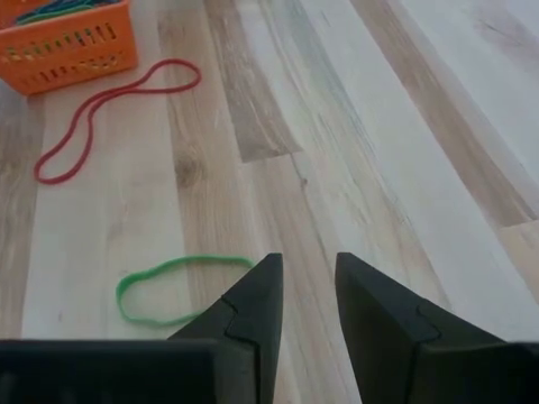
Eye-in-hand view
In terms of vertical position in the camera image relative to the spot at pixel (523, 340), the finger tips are further up.
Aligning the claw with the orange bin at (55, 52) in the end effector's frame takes 6.5 inches to the left and 2.6 inches up.
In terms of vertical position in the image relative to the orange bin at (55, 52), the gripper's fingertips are further down.
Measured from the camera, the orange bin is 10.0 inches away.
